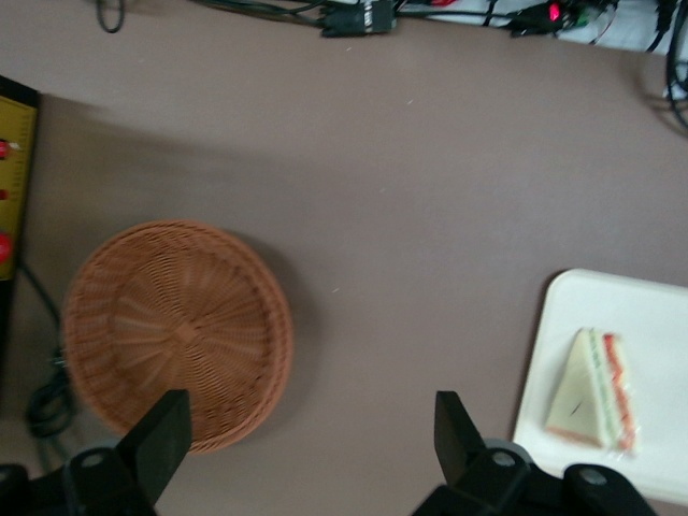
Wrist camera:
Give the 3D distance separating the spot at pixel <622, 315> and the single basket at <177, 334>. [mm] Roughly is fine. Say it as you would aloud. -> five hundred seventy millimetres
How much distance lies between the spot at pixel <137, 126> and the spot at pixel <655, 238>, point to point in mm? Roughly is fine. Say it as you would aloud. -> six hundred seventy-five millimetres
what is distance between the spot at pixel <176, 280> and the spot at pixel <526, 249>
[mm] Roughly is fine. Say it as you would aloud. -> four hundred forty-nine millimetres
